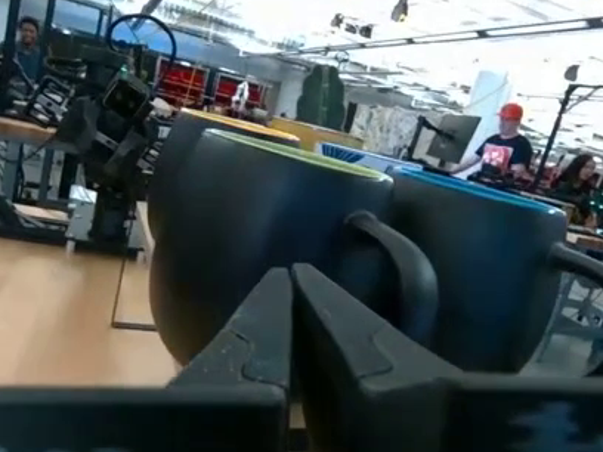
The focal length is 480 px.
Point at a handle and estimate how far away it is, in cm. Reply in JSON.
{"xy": [416, 269], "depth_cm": 13.5}
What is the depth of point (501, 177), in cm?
359.7
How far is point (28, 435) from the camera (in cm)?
3.6
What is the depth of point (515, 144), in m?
3.57
